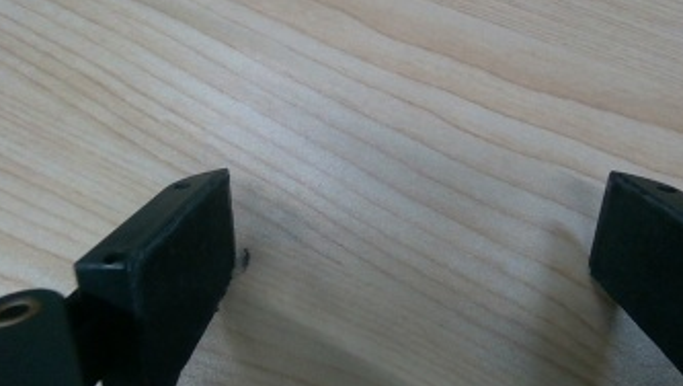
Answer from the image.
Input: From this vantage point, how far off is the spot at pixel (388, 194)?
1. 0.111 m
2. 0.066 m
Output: 1
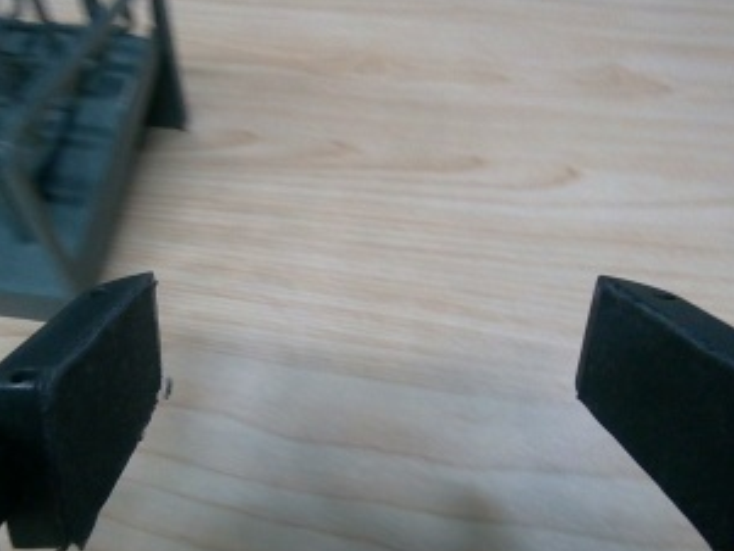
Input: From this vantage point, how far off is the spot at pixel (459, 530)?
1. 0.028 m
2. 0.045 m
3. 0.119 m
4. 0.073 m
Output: 3
